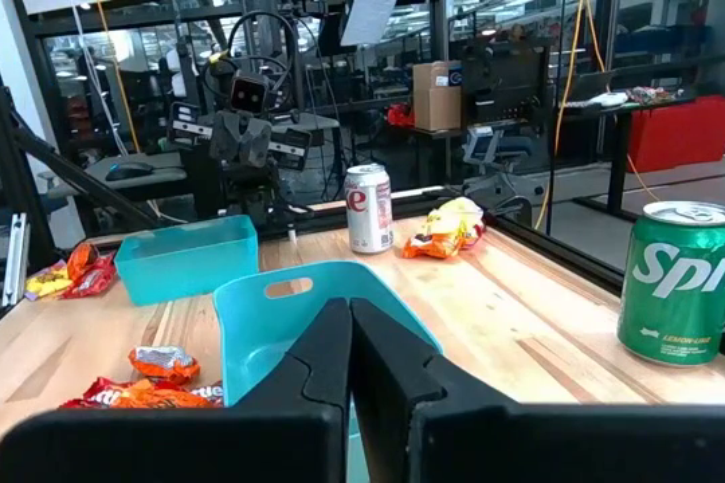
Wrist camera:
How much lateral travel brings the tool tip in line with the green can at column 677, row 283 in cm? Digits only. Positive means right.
+25.9
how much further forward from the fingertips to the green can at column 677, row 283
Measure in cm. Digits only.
19.2
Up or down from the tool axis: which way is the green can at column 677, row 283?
down
